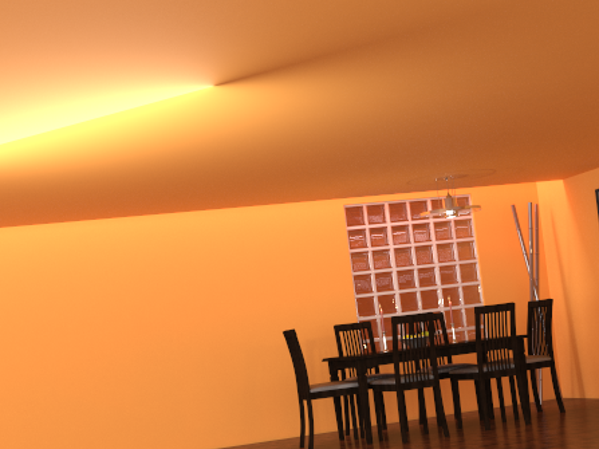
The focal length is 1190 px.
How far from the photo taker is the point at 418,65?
4.61 metres

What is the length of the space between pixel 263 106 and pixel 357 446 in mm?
3153

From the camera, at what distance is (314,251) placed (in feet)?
29.8

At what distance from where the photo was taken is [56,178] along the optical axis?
20.6ft

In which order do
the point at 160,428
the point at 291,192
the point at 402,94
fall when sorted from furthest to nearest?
the point at 160,428 > the point at 291,192 > the point at 402,94

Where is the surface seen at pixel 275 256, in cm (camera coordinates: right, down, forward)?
(-18, 25, 899)

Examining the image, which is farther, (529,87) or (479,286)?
(479,286)

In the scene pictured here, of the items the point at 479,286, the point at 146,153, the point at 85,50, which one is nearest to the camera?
the point at 85,50

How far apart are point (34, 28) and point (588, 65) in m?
2.47

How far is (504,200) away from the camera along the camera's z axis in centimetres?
959

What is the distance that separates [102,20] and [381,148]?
3215 mm

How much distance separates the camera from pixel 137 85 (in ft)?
14.4

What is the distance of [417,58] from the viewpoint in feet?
14.8

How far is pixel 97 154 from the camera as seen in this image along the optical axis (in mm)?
5716

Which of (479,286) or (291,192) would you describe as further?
(479,286)

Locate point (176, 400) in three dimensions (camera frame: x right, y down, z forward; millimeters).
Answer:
(-903, 1284, 8639)

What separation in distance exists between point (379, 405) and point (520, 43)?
4.53 meters

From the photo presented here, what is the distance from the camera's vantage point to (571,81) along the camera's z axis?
5306 millimetres

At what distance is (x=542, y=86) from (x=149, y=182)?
8.07 feet

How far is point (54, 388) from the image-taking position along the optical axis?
8407mm

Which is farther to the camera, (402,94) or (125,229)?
(125,229)

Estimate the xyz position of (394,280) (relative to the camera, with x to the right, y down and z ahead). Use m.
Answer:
(0.74, 0.44, 9.25)

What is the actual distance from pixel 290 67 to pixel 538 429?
144 inches
